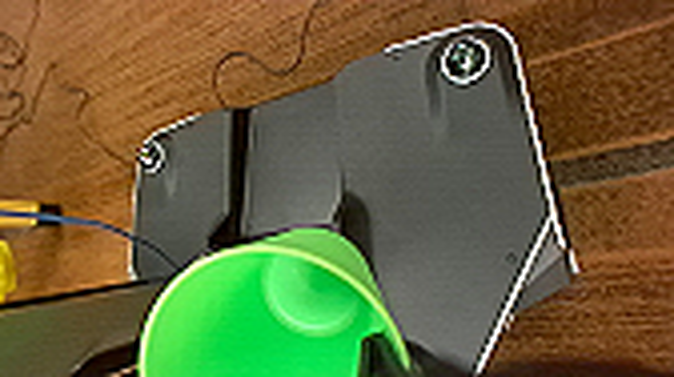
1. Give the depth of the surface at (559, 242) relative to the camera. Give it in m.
0.361 m
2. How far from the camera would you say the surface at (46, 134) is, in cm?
133.7 cm
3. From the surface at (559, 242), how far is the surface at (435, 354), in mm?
171 mm
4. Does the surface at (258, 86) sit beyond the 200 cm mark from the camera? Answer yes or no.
no
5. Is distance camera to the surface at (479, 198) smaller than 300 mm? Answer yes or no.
no
